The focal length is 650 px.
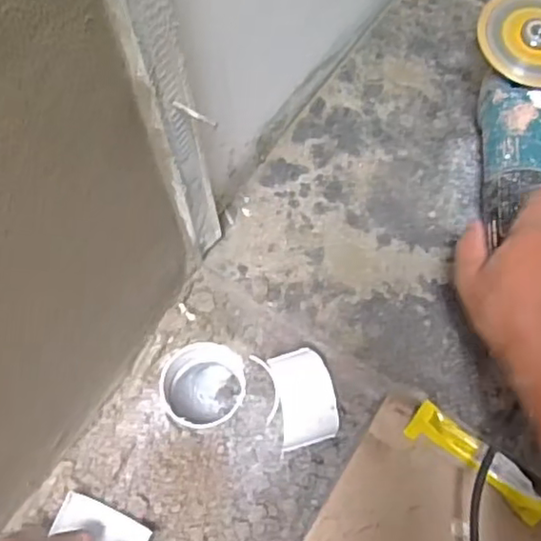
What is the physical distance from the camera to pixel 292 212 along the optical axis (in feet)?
1.84

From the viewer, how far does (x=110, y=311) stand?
0.48 metres

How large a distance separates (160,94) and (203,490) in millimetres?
354

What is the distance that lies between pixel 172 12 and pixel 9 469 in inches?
13.81

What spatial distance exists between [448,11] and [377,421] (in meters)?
0.42

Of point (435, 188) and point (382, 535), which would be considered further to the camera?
point (435, 188)

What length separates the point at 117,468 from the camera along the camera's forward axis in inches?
22.31

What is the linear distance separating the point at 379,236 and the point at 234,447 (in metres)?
0.22

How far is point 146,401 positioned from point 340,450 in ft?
0.59

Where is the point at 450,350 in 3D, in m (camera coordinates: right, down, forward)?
(0.146, 0.064, 0.518)

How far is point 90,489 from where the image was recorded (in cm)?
55.4

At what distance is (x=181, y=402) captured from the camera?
64.9cm

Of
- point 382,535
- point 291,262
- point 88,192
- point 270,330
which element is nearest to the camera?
point 88,192

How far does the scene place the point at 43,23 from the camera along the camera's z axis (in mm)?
260

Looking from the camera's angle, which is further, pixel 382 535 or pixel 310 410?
pixel 310 410

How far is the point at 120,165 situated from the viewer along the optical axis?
0.37 meters

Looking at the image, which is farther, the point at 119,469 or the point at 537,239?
the point at 119,469

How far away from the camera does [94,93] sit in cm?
31.5

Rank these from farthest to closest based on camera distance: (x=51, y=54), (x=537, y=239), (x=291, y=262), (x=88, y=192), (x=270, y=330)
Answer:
(x=270, y=330) > (x=291, y=262) > (x=537, y=239) > (x=88, y=192) > (x=51, y=54)

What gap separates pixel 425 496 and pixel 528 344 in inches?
6.77

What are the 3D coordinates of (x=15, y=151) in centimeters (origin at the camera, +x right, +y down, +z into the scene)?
(-11.1, -5.2, 28.7)

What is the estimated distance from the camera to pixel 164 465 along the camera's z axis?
22.40 inches

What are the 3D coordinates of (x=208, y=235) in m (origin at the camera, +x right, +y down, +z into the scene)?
(-0.050, -0.028, 0.519)
